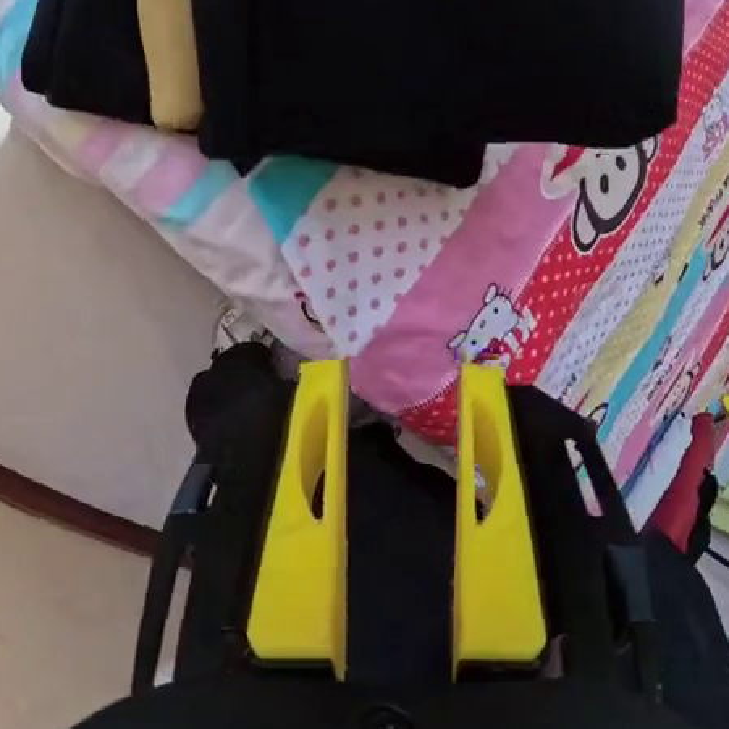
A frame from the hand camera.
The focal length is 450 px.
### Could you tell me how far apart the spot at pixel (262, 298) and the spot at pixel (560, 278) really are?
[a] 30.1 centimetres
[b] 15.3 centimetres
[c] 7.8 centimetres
a

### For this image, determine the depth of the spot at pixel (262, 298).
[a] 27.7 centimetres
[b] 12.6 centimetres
a

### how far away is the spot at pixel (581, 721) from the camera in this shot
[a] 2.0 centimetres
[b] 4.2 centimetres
b

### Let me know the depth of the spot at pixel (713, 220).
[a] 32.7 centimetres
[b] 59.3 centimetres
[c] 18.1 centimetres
b

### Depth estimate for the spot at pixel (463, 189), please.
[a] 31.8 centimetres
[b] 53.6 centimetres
a

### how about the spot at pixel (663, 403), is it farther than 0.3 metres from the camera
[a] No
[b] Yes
b

